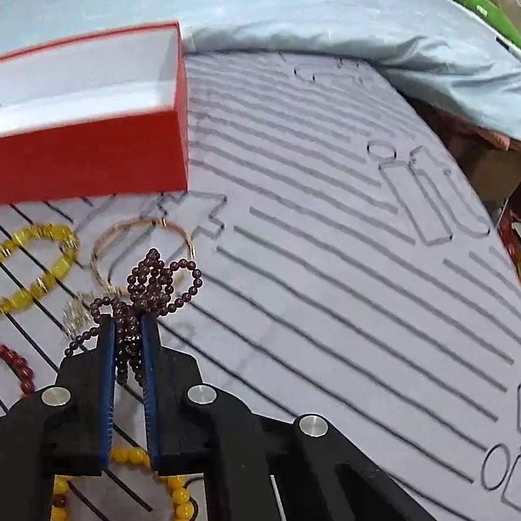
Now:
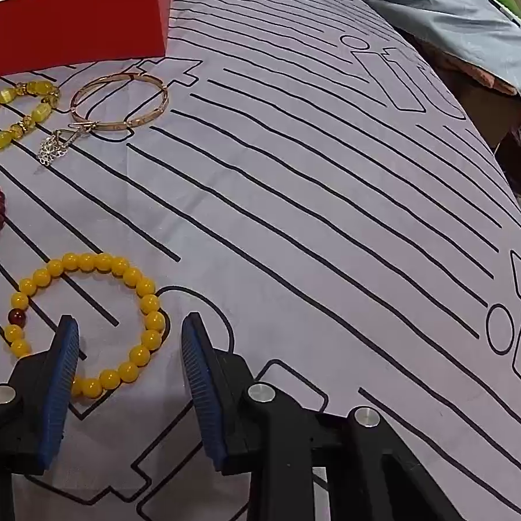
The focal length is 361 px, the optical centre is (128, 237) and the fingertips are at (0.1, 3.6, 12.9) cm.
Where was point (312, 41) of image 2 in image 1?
[338, 157]
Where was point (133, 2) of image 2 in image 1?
[153, 139]
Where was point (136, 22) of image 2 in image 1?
[156, 158]
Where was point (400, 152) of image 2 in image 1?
[425, 303]
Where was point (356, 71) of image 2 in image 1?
[384, 197]
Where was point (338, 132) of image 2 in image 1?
[367, 290]
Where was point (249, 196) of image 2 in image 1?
[277, 383]
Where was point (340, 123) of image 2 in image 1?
[369, 277]
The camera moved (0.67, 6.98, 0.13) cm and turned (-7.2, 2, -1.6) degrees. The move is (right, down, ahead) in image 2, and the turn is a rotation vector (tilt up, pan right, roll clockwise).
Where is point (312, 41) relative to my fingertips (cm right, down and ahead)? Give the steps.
Same point in image 1: (338, 157)
Lens distortion: too large to triangulate
Depth ≈ 22.6 cm
Right of the camera ≈ 14.4 cm
Down from the camera ≈ -15.4 cm
From the fingertips = (right, down, depth) − fingertips = (14.4, -15.4, 22.6) − (0.1, 3.6, 12.9) = (14.3, -19.0, 9.7) cm
Would the fingertips close on that exact spot? no
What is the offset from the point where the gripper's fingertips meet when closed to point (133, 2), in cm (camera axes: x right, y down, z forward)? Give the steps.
Same point in image 1: (153, 139)
Lens distortion: too large to triangulate
Depth ≈ 20.0 cm
Right of the camera ≈ 0.3 cm
Down from the camera ≈ -15.4 cm
From the fingertips = (right, down, depth) − fingertips = (0.3, -15.4, 20.0) − (0.1, 3.6, 12.9) = (0.2, -19.0, 7.1) cm
Would the fingertips close on that exact spot? no
